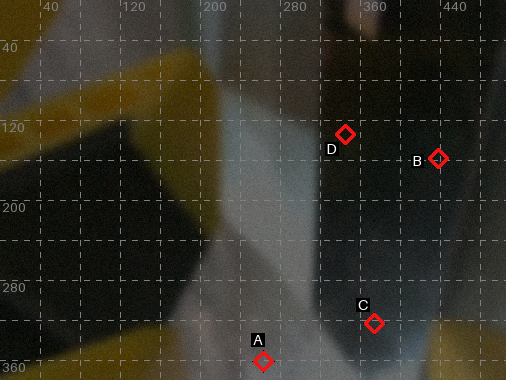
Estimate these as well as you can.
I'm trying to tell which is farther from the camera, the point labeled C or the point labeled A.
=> the point labeled A
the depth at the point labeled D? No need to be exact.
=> 120 mm
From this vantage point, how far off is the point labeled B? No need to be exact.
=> 99 mm
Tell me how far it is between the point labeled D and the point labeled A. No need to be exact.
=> 102 mm
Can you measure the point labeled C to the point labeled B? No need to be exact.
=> 47 mm
